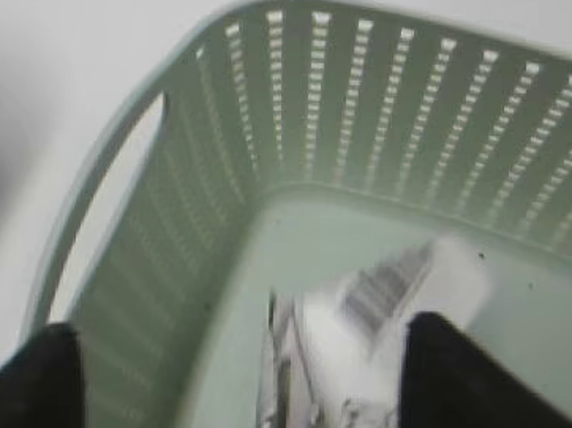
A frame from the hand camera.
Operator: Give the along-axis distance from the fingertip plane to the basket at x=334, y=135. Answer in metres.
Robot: 0.124
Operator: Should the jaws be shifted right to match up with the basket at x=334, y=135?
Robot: Yes
